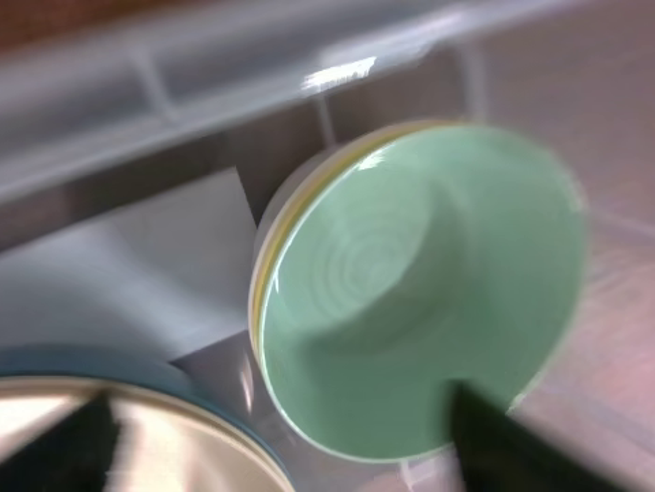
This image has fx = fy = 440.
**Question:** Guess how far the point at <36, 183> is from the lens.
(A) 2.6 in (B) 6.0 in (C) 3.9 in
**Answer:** B

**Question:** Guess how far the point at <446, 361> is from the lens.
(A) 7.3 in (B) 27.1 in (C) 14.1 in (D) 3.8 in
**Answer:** A

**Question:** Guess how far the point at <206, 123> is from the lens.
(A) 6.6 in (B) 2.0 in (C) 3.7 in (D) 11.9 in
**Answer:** A

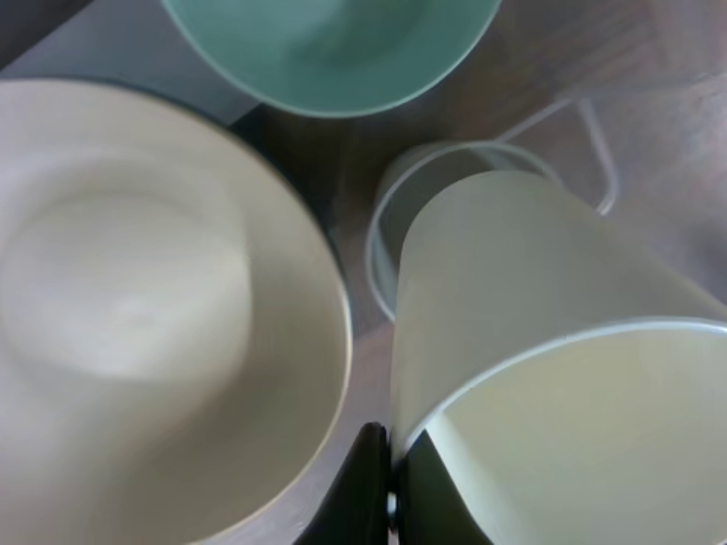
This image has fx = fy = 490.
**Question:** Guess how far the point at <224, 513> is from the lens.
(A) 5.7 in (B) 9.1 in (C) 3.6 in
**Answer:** B

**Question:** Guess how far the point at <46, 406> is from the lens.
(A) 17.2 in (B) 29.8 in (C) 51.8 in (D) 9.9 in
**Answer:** D

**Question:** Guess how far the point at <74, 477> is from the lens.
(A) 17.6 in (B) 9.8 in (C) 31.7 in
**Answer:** B

